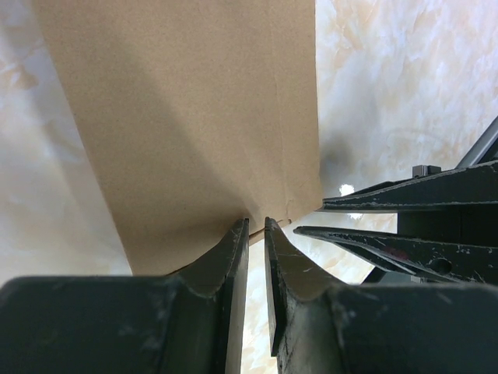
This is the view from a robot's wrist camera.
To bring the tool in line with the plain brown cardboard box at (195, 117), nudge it left.
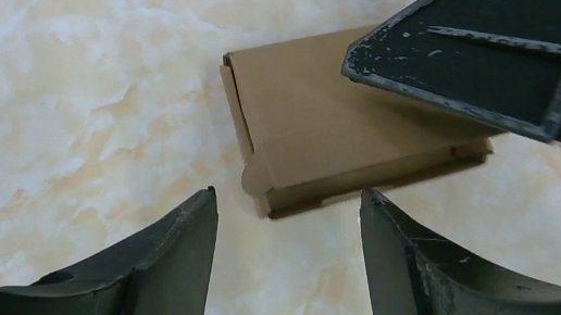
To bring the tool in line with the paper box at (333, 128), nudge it right.
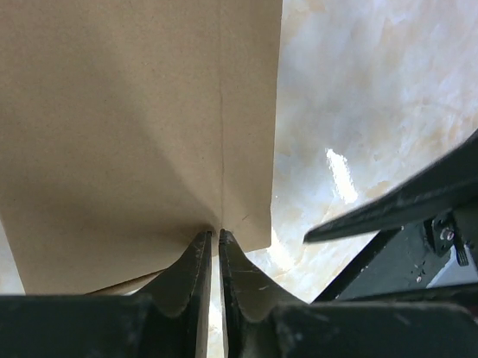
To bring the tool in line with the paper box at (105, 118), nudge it left.
